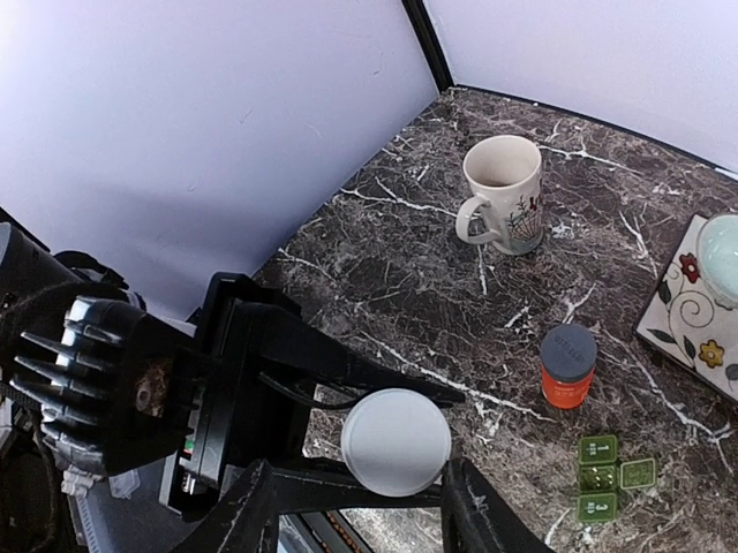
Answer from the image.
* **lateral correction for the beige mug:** right
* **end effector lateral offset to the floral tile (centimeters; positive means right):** 36.8
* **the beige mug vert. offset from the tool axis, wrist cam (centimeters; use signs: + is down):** -1.8
